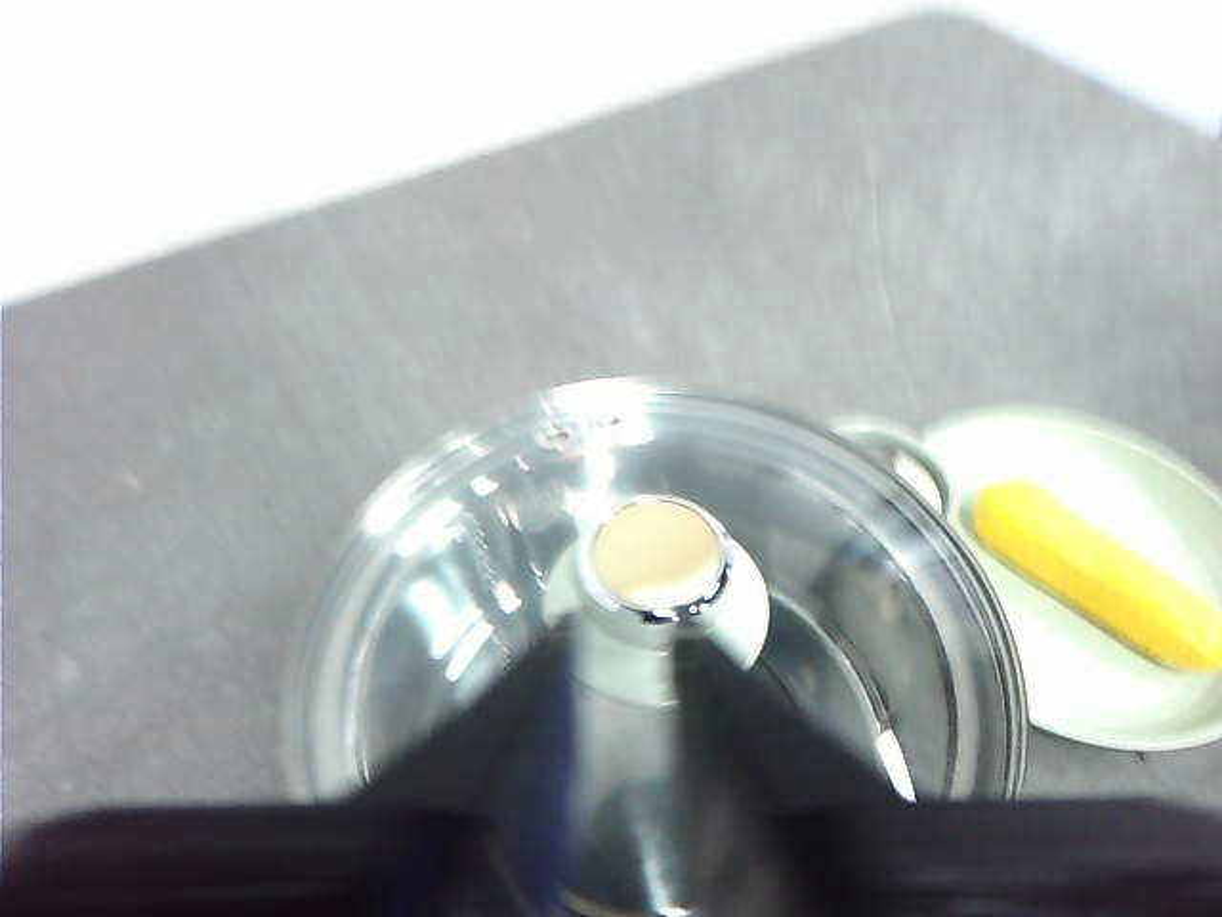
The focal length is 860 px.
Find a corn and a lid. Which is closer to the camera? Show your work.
Corn: at (1135, 600), depth ≈ 42.7 cm
Lid: at (634, 511), depth ≈ 26.4 cm
Depths: 26.4 < 42.7
Answer: lid
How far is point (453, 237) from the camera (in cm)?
67.9
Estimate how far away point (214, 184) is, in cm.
66.6
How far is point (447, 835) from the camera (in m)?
0.068
